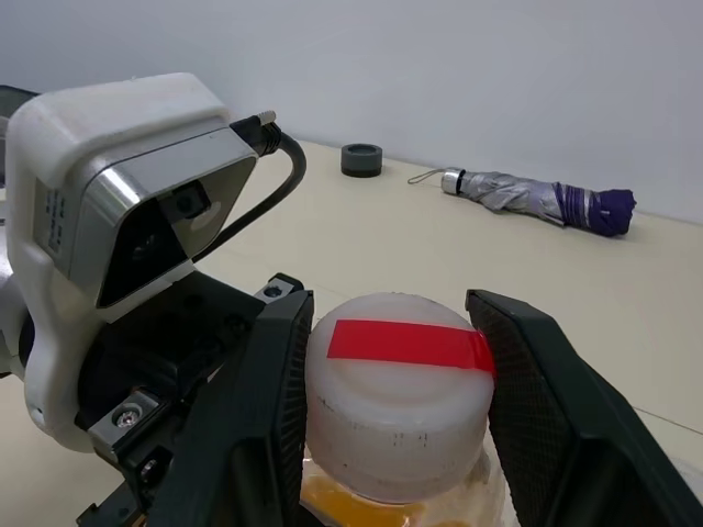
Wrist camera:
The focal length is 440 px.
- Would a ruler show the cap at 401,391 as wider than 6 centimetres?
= no
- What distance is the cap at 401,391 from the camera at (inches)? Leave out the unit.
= 3.0
